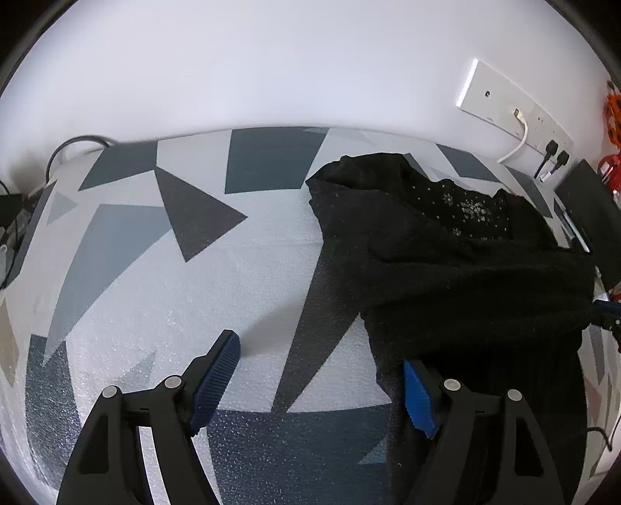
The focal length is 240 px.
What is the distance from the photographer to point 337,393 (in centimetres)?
11.2

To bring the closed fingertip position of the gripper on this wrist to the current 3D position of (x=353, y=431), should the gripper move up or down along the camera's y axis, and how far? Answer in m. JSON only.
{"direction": "down", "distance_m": 0.050}

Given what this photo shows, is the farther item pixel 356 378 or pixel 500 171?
pixel 500 171

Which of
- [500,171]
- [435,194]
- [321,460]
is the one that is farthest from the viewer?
[500,171]

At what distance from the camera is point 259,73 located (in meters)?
0.206

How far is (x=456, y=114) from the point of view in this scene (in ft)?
0.869

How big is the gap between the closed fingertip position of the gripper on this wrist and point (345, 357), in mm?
25

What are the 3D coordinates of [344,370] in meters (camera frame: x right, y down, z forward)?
(0.018, 0.055, 0.119)

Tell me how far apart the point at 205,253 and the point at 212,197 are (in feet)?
0.179

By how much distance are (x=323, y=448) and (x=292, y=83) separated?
1.111 feet

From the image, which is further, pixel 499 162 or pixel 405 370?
pixel 499 162

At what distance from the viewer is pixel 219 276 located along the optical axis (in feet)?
0.458

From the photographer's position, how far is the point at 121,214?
0.156 metres

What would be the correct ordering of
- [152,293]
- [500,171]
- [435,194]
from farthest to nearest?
[500,171], [435,194], [152,293]

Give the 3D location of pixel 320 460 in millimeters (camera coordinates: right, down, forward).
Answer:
(4, 97, 92)

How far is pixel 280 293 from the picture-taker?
138 mm

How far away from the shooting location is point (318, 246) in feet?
0.518

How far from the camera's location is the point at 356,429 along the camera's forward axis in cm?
10.2

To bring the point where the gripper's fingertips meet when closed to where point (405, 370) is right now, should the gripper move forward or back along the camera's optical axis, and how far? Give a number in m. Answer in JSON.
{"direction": "back", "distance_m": 0.038}

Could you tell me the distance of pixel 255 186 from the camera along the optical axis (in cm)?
18.3

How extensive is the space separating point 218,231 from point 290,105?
20.5 cm

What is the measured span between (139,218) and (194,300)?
0.096 metres

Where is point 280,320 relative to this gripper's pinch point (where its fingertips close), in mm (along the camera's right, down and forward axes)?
(-17, -5, -1)

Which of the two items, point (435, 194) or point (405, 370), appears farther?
point (435, 194)

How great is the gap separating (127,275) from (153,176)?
10.9 cm

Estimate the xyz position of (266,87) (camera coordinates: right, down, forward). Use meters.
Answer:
(-0.054, -0.215, 0.224)

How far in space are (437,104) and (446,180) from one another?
0.171 m
